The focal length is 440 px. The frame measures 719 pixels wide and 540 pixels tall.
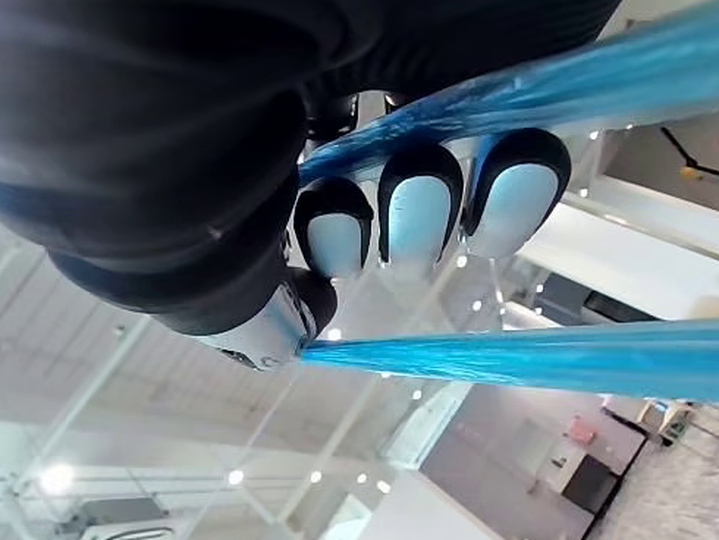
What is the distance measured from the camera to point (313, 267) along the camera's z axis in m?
0.127

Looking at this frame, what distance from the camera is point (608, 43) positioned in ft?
0.231

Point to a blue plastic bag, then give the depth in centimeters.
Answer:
(584, 358), 7.1 centimeters

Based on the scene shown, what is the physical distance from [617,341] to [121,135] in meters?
0.072

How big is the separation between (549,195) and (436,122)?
0.032 m

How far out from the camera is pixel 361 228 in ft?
0.371

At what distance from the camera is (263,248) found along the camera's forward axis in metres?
0.085

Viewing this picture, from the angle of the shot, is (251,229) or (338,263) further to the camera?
(338,263)

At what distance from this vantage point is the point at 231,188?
0.062 meters

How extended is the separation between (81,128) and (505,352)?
7.8 cm

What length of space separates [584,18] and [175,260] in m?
0.077

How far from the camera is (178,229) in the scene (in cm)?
6.1

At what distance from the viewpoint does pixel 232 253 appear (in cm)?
8.0

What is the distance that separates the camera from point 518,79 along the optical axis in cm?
8.1

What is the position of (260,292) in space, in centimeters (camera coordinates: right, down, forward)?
(-2.2, 0.5, 9.8)

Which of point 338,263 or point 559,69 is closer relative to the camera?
point 559,69

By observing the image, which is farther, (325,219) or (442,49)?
(325,219)

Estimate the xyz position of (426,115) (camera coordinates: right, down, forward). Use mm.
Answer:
(14, -33, 97)
